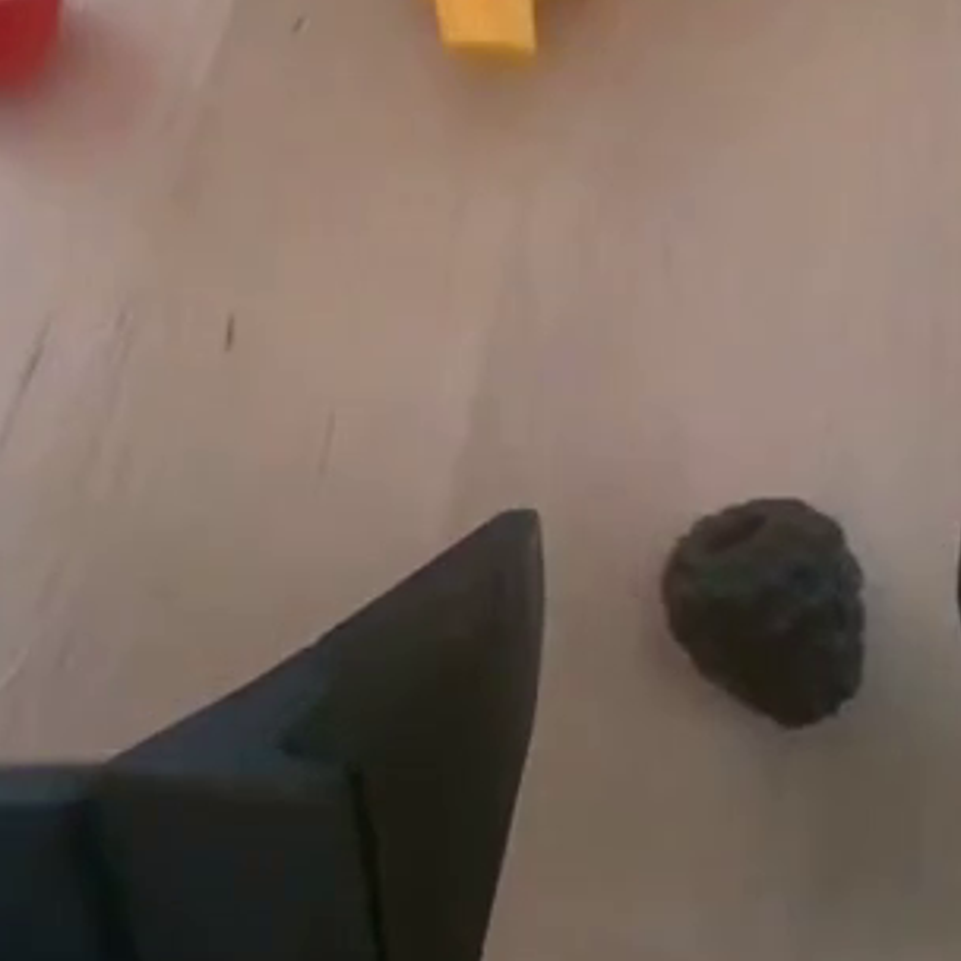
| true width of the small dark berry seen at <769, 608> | 2.4 cm |
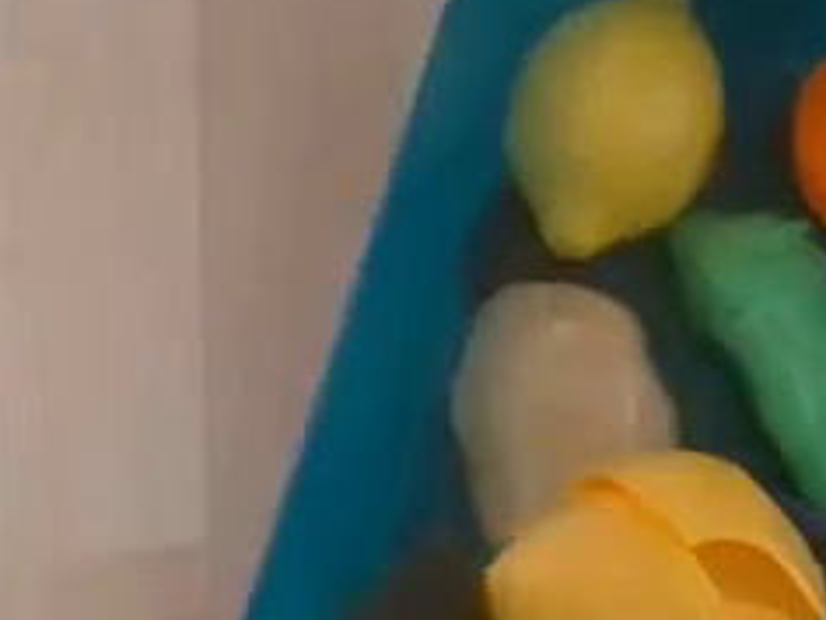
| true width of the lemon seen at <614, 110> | 4.4 cm |
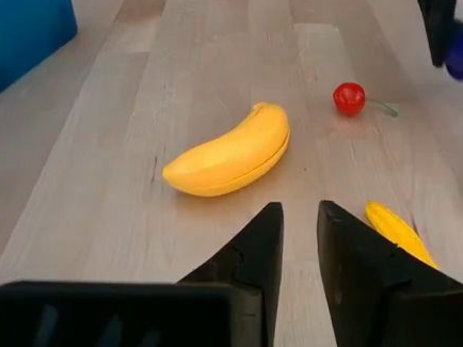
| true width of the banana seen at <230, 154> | 3.4 cm |
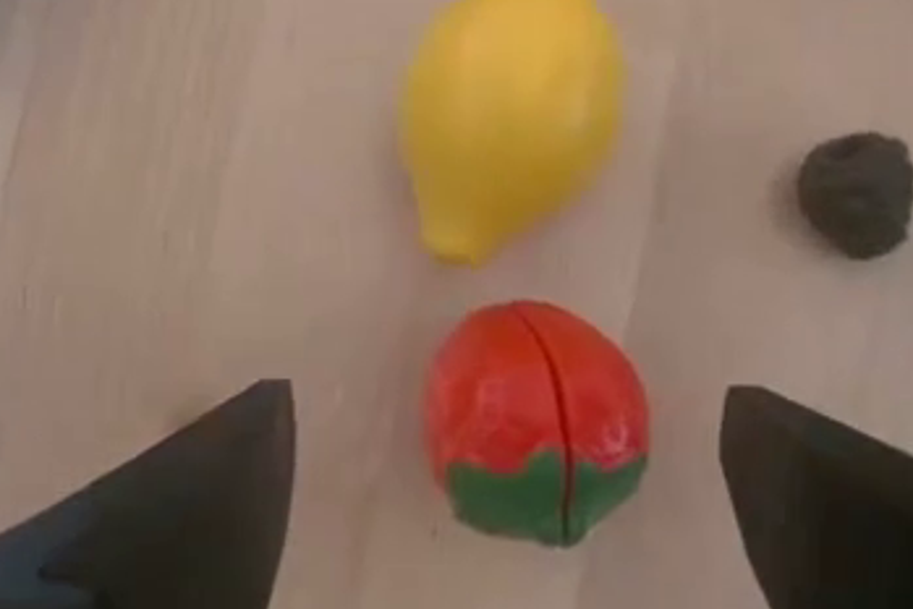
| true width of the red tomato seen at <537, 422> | 4.0 cm |
